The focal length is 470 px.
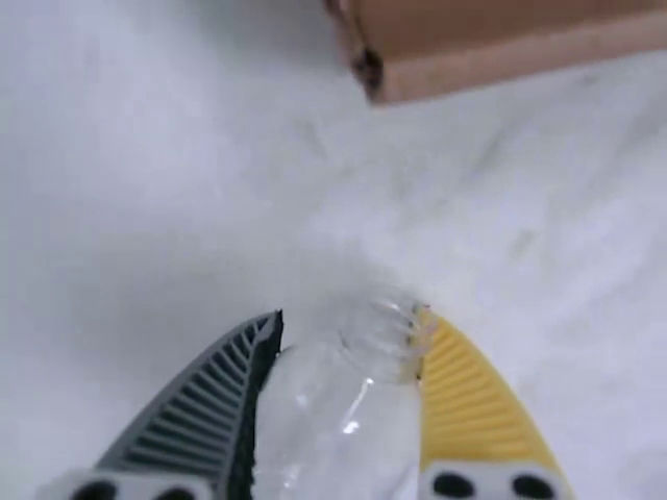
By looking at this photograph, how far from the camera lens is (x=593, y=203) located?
0.387 feet

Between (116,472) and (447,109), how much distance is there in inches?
3.86

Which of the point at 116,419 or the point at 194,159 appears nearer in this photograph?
the point at 194,159

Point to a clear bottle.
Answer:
(335, 427)

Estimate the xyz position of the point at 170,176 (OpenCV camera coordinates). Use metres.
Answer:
(-0.041, -0.019, 0.118)

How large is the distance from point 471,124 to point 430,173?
0.014 metres

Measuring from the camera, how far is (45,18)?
104mm

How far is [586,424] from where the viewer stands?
145 millimetres

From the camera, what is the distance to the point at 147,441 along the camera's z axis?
0.084 m

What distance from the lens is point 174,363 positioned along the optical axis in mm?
140

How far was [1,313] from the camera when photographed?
0.443ft

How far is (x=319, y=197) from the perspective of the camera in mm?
119

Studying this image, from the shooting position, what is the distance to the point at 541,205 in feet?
0.389

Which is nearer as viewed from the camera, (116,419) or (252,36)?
(252,36)

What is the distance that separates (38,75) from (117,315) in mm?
64

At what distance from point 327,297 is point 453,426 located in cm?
5.0

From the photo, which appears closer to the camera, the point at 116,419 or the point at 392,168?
the point at 392,168

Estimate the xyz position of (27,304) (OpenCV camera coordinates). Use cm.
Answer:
(-8.7, 1.5, 13.4)
